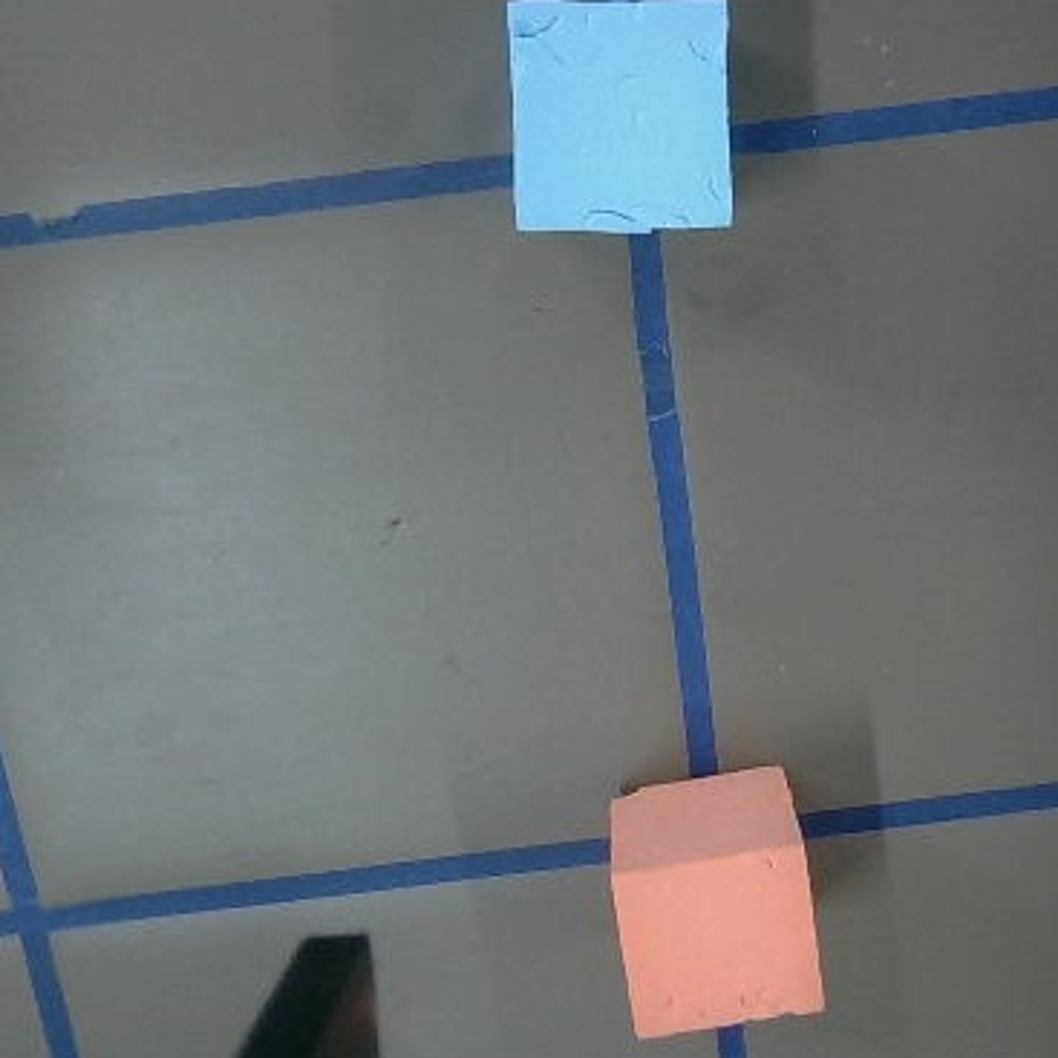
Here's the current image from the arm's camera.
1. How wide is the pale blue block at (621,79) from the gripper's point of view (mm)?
57 mm.
